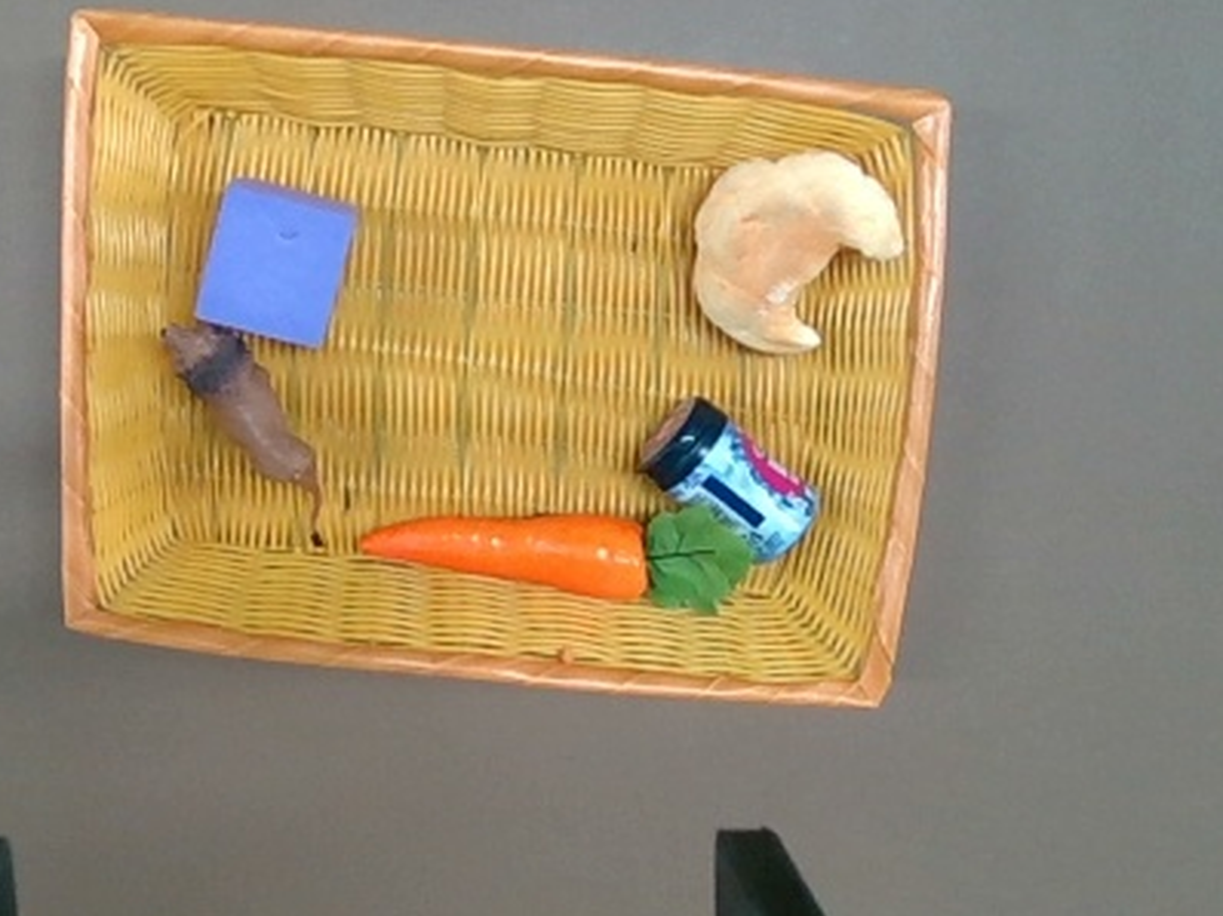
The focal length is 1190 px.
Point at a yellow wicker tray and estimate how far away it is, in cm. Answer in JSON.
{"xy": [520, 333], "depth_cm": 59.7}
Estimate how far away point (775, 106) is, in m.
0.52
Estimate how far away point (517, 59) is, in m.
0.51
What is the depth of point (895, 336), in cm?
54.7
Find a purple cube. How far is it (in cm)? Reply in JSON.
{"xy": [281, 241], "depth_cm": 52.9}
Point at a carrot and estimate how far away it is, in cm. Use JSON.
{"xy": [576, 551], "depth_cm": 58.4}
